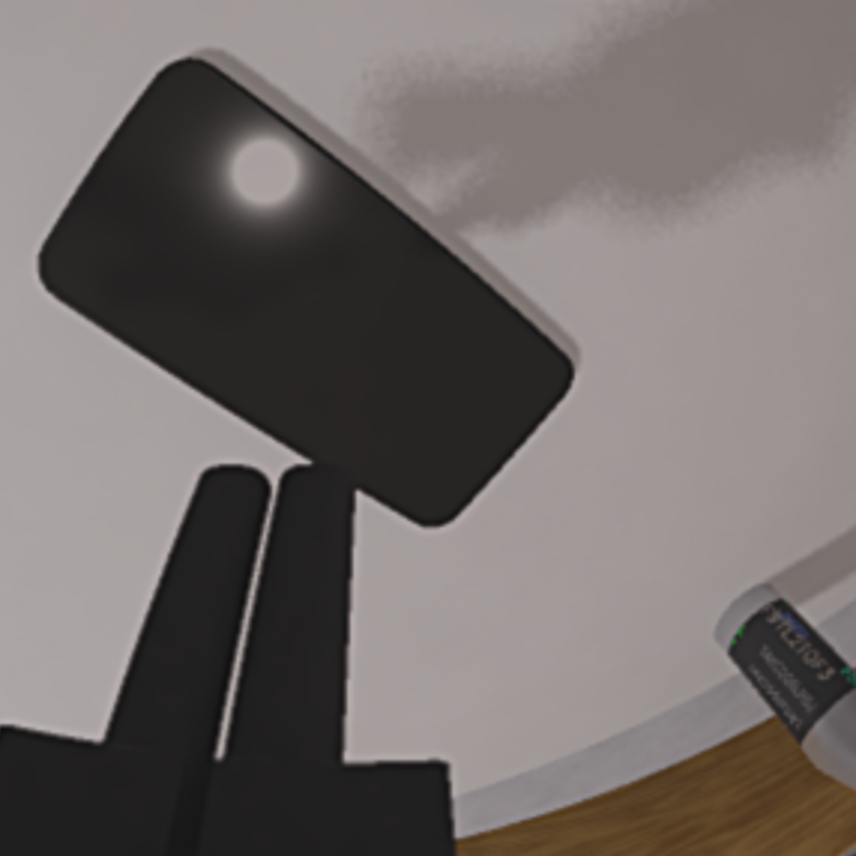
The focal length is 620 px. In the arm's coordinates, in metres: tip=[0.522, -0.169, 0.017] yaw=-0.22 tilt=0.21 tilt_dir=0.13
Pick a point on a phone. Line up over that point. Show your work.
Phone: pixel (300, 297)
Where the gripper would land: (264, 351)
Error right in the picture ≈ 0.011 m
Error up in the picture ≈ 0.014 m
Picture right, in the arm's axes = (cos(yaw), sin(yaw)) = (cos(-0.22), sin(-0.22)) = (0.976, -0.218)
Picture up, in the arm's axes = (-sin(yaw), cos(yaw)) = (0.218, 0.976)
Move = error right · picture right + error up · picture up = 0.011 · (0.976, -0.218) + 0.014 · (0.218, 0.976) = (0.014, 0.011) m
Goal = tip + move = (0.522, -0.169) + (0.014, 0.011) = (0.536, -0.158) m
Distance to move = √(0.014² + 0.011²) = 0.018 m
Lined up already (within 0.02 m)? 0.018 < 0.02, so yes
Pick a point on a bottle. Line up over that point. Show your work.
Bottle: pixel (818, 698)
Where the gripper would land: (264, 351)
Error right in the picture ≈ 0.225 m
Error up in the picture ≈ -0.167 m
Picture right, in the arm's axes = (cos(yaw), sin(yaw)) = (cos(-0.22), sin(-0.22)) = (0.976, -0.218)
Picture up, in the arm's axes = (-sin(yaw), cos(yaw)) = (0.218, 0.976)
Move = error right · picture right + error up · picture up = 0.225 · (0.976, -0.218) + (-0.167) · (0.218, 0.976) = (0.183, -0.212) m
Goal = tip + move = (0.522, -0.169) + (0.183, -0.212) = (0.705, -0.381) m
Distance to move = √(0.183² + (-0.212)²) = 0.280 m
Lined up already (within 0.02 m)? 0.280 ≥ 0.02, so no
